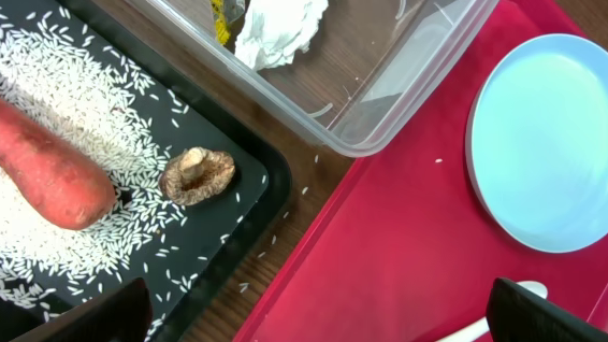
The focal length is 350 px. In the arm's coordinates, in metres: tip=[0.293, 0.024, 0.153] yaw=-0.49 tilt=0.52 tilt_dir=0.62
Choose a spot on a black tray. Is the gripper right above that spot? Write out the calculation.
Black tray: at (219, 130)
Spot straight below the gripper: (265, 221)
Error right in the image ≈ -0.033 m
Error up in the image ≈ 0.063 m
Image right, in the arm's axes = (cos(yaw), sin(yaw)) = (cos(-0.49), sin(-0.49)) = (0.882, -0.471)
Image up, in the arm's axes = (-sin(yaw), cos(yaw)) = (0.471, 0.882)
Move = error right × image right + error up × image up = -0.033 × (0.882, -0.471) + 0.063 × (0.471, 0.882) = (0.001, 0.071) m
Target = tip + move = (0.293, 0.024) + (0.001, 0.071) = (0.294, 0.095) m
Length of the move = √(0.001² + 0.071²) = 0.071 m
Lined up (within 0.02 m)? 0.071 ≥ 0.02, so no
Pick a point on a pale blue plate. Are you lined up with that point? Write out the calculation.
Pale blue plate: at (555, 136)
Spot straight below the gripper: (265, 221)
Error right in the image ≈ 0.261 m
Error up in the image ≈ 0.070 m
Image right, in the arm's axes = (cos(yaw), sin(yaw)) = (cos(-0.49), sin(-0.49)) = (0.882, -0.471)
Image up, in the arm's axes = (-sin(yaw), cos(yaw)) = (0.471, 0.882)
Move = error right × image right + error up × image up = 0.261 × (0.882, -0.471) + 0.070 × (0.471, 0.882) = (0.263, -0.061) m
Target = tip + move = (0.293, 0.024) + (0.263, -0.061) = (0.556, -0.037) m
Length of the move = √(0.263² + (-0.061)²) = 0.270 m
Lined up (within 0.02 m)? 0.270 ≥ 0.02, so no
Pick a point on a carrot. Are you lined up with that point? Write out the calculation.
Carrot: at (64, 186)
Spot straight below the gripper: (265, 221)
Error right in the image ≈ -0.111 m
Error up in the image ≈ 0.026 m
Image right, in the arm's axes = (cos(yaw), sin(yaw)) = (cos(-0.49), sin(-0.49)) = (0.882, -0.471)
Image up, in the arm's axes = (-sin(yaw), cos(yaw)) = (0.471, 0.882)
Move = error right × image right + error up × image up = -0.111 × (0.882, -0.471) + 0.026 × (0.471, 0.882) = (-0.086, 0.075) m
Target = tip + move = (0.293, 0.024) + (-0.086, 0.075) = (0.207, 0.099) m
Length of the move = √((-0.086)² + 0.075²) = 0.114 m
Lined up (within 0.02 m)? 0.114 ≥ 0.02, so no
